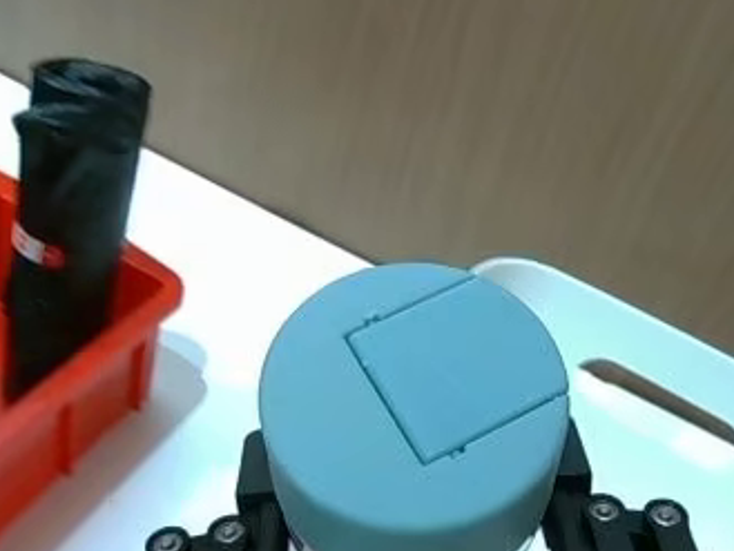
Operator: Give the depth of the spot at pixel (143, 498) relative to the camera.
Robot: about 15.9 inches
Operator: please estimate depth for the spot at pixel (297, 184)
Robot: about 22.1 inches
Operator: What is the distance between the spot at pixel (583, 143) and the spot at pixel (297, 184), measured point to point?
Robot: about 7.5 inches
